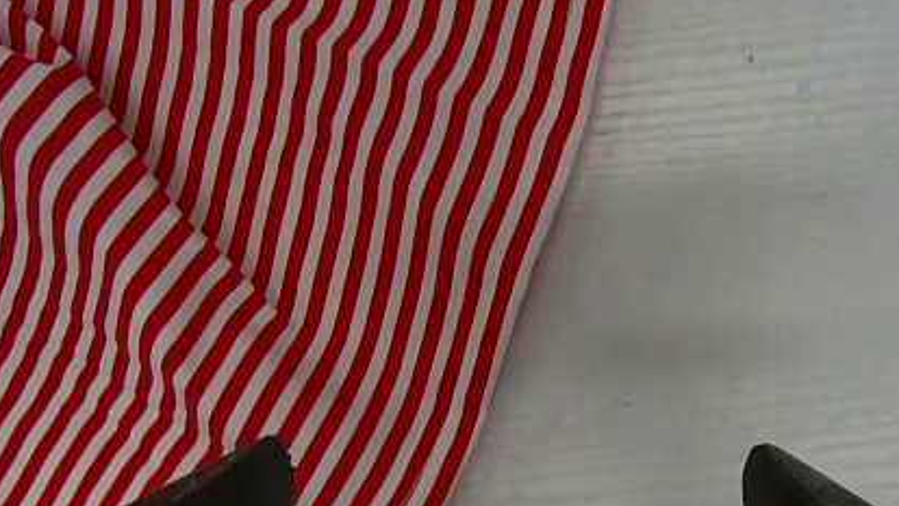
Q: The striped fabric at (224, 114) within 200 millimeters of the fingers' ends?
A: yep
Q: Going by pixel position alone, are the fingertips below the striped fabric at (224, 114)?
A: yep
